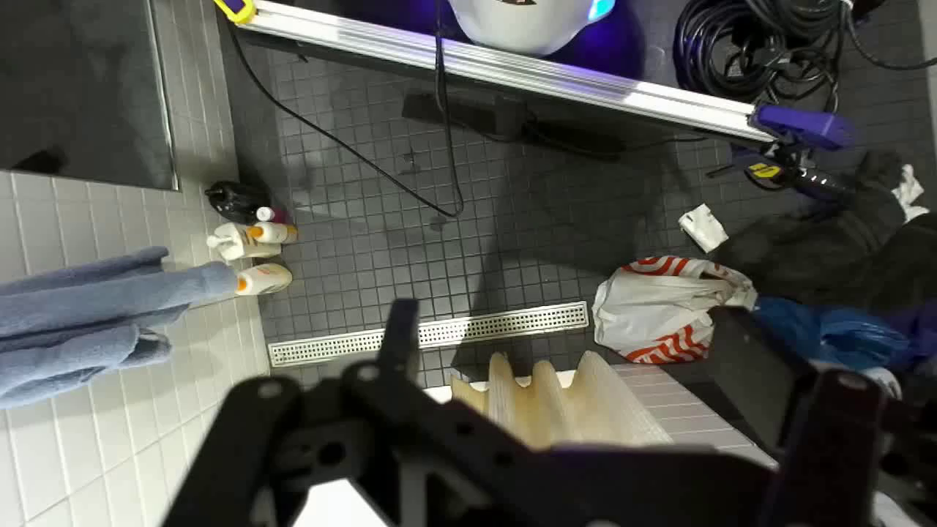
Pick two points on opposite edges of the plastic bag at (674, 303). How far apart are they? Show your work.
Real size ≈ 29.1 cm
Opposite edges: (674, 256), (674, 361)
Size in pixels = 361 - 256 = 105 px
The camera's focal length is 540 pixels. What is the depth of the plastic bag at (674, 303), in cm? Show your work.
Depth = focal length × real size / size in pixels = 540 × 29.1 / 105 = 149.7 cm
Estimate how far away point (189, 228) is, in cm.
130.9
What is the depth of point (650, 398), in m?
1.18
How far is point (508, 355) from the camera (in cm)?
161.2
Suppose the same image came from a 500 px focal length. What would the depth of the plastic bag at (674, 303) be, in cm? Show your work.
Depth = focal length × real size / size in pixels = 500 × 29.1 / 105 = 138.6 cm
